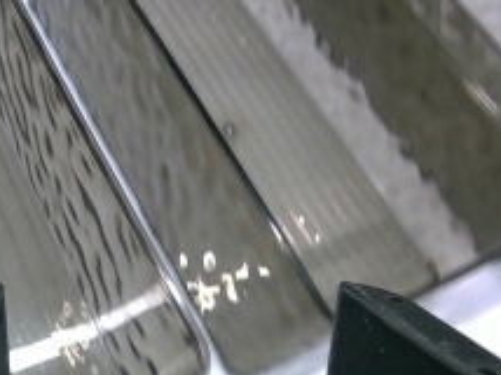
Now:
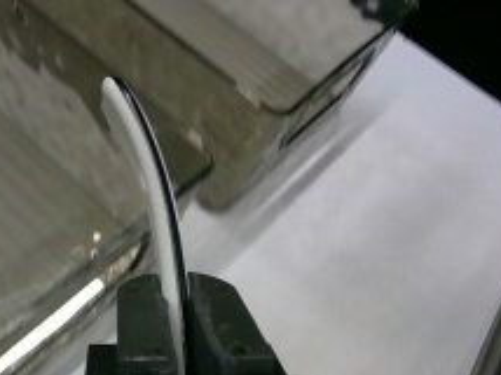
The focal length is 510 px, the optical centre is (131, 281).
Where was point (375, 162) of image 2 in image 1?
out of view
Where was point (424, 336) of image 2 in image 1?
out of view
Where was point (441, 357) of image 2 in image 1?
out of view
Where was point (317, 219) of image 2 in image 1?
out of view
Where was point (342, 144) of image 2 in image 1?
out of view
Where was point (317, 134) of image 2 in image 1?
out of view
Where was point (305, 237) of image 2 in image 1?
out of view
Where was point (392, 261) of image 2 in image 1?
out of view
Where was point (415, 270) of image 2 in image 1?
out of view
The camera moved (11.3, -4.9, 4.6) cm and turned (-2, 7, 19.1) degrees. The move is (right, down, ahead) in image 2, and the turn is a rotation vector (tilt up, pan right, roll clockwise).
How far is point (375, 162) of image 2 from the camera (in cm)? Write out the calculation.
In image 1: out of view, so can't triangulate
Depth ≈ 32.7 cm
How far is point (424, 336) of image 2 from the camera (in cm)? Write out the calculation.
In image 1: out of view, so can't triangulate
Depth ≈ 27.1 cm
